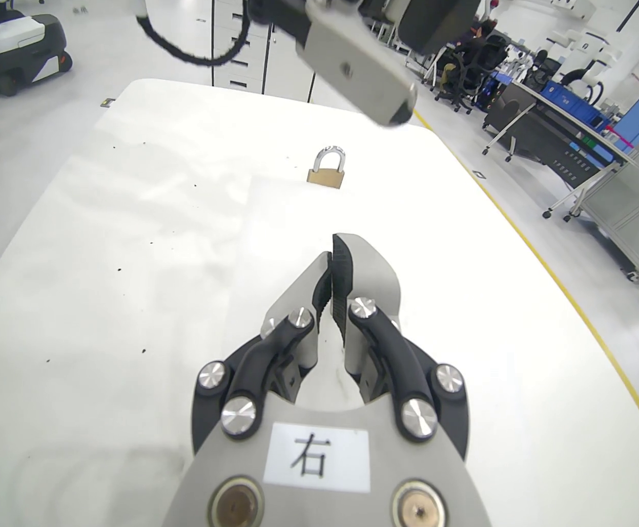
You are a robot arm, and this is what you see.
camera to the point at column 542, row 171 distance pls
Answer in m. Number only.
2.859
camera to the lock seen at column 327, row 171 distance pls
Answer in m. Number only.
0.287
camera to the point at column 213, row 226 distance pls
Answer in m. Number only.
0.236
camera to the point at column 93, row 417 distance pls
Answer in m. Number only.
0.133
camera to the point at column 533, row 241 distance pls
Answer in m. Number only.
1.747
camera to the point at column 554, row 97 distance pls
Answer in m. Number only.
1.987
